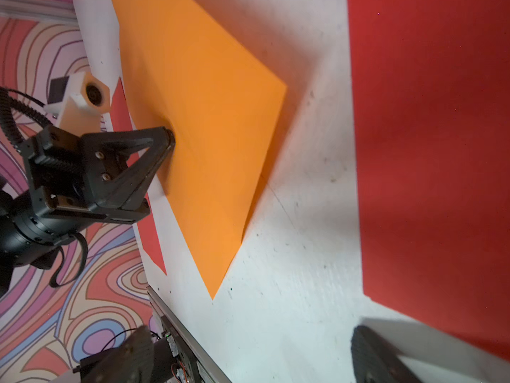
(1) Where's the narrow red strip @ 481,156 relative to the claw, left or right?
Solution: Right.
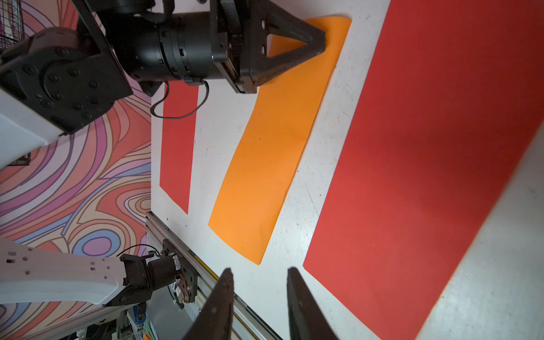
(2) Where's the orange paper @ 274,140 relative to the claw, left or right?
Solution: Right.
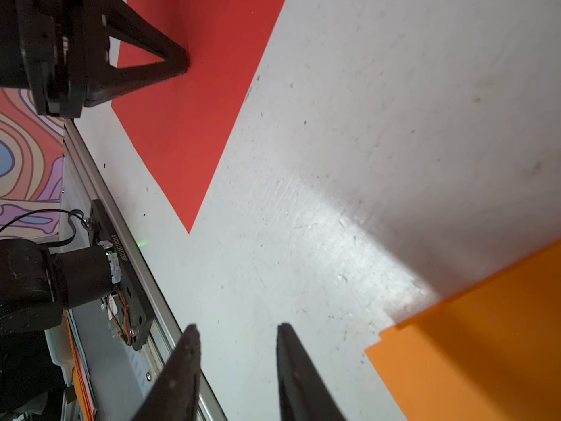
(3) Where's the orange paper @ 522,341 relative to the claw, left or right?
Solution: Right.
